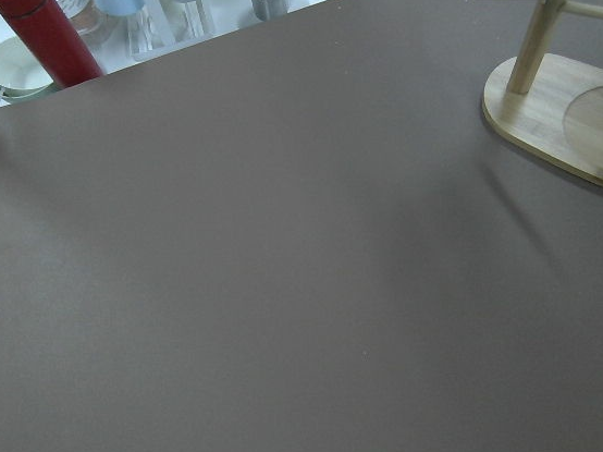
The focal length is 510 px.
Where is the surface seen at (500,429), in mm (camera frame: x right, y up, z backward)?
(167, -172, -424)

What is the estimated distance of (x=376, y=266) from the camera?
1.648ft

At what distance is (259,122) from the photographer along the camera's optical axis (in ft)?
1.97

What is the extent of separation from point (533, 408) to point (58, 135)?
601 millimetres

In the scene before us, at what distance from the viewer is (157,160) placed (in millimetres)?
593

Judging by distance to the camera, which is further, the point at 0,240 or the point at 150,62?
the point at 150,62

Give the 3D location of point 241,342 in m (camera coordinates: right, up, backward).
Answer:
(-0.058, -0.112, -0.484)

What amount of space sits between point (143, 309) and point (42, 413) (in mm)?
131

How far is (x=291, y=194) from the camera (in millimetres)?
551

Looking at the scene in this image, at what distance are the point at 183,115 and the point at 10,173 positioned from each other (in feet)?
0.72

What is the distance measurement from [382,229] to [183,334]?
0.740 ft

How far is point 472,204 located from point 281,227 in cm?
19.9

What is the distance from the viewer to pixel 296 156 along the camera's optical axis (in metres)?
0.57

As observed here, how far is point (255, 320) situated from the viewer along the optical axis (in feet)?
1.61

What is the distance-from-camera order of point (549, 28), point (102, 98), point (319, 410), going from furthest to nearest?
point (102, 98) → point (549, 28) → point (319, 410)

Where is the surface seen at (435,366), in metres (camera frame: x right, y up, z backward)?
(0.121, -0.126, -0.453)

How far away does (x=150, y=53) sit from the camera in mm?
798

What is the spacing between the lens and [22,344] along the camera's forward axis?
51.0cm

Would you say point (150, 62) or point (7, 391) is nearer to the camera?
point (7, 391)

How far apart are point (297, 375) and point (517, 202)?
280 mm

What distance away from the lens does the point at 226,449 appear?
442 millimetres

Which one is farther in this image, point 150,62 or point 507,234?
point 150,62

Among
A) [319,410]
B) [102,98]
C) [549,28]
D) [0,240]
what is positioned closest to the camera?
[319,410]
